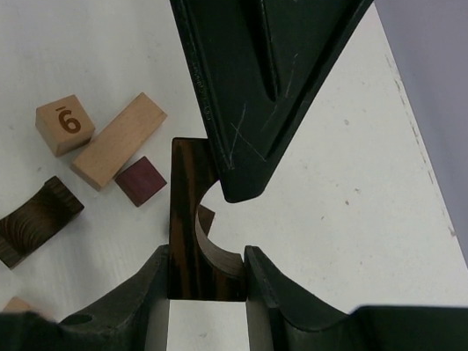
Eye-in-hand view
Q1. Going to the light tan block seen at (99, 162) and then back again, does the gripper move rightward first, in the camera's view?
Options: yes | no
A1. no

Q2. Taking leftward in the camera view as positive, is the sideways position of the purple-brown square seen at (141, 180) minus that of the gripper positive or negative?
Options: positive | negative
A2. positive

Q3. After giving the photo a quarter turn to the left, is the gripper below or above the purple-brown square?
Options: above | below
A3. above

